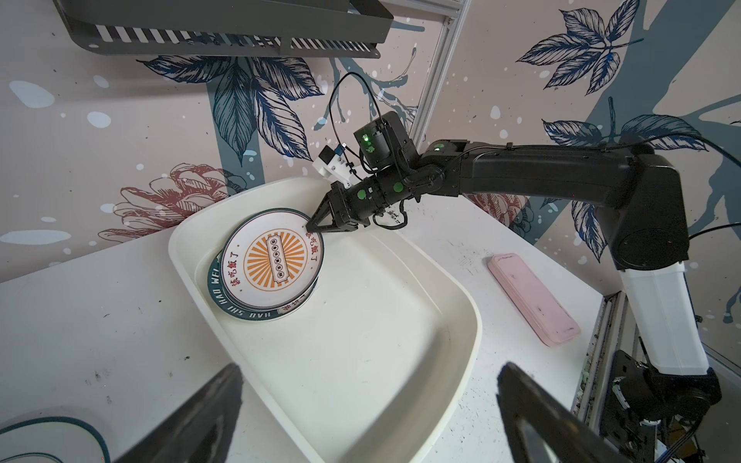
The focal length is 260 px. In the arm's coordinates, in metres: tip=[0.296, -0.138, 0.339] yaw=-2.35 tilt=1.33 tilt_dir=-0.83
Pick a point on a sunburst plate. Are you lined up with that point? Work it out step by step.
Sunburst plate: at (276, 261)
Spot straight below the gripper: below the picture
Gap right in the picture ≈ -0.111 m
Gap up in the picture ≈ 0.286 m
Picture right, in the arm's axes = (cos(yaw), sin(yaw)) = (cos(-2.35), sin(-2.35)) = (-0.703, -0.711)
Picture up, in the arm's axes = (-sin(yaw), cos(yaw)) = (0.711, -0.703)
Move = gap right · picture right + gap up · picture up = -0.111 · (-0.703, -0.711) + 0.286 · (0.711, -0.703) = (0.281, -0.122) m
New position = tip + move = (0.296, -0.138) + (0.281, -0.122) = (0.577, -0.260) m
Distance to move = √(0.281² + (-0.122)²) = 0.306 m
Lined up (within 0.02 m)? 0.306 ≥ 0.02, so no
